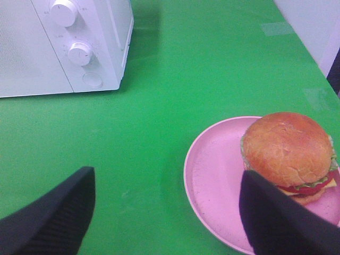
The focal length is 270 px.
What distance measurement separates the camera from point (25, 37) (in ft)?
1.475

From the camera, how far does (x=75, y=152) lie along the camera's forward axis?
45.1 cm

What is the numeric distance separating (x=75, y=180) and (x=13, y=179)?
40.2 cm

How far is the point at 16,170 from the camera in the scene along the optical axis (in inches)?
17.24

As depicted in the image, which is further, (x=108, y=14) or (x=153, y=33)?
(x=153, y=33)

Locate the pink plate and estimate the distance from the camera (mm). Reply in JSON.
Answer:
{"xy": [212, 176], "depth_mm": 386}

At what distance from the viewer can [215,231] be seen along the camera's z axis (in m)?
0.336

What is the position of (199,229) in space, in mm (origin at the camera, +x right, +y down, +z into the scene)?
(38, 145, 346)

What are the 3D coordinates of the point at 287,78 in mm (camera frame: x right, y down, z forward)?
(232, -78, 530)

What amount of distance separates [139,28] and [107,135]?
37.2 cm

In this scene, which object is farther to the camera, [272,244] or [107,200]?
[107,200]

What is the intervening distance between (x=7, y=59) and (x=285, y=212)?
1.733 feet

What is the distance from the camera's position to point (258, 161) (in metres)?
0.314

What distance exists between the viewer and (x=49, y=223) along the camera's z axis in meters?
0.069

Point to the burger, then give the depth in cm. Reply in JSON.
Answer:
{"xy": [287, 146], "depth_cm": 29.9}

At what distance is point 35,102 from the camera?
1.798 feet

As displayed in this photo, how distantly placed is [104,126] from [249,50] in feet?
1.193

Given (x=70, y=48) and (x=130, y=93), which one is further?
(x=130, y=93)

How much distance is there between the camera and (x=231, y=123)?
427 millimetres
